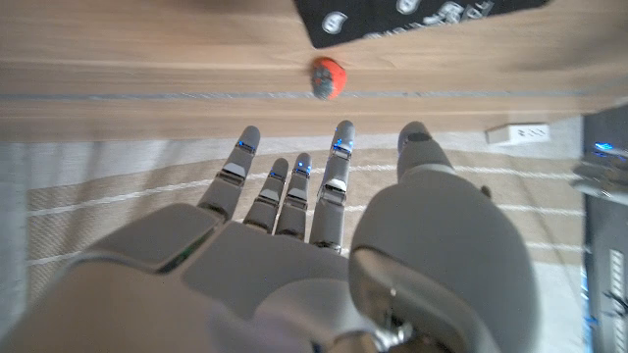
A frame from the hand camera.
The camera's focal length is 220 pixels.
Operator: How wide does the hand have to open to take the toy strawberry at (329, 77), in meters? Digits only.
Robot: 0.047
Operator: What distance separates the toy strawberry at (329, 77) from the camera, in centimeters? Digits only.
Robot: 25.7
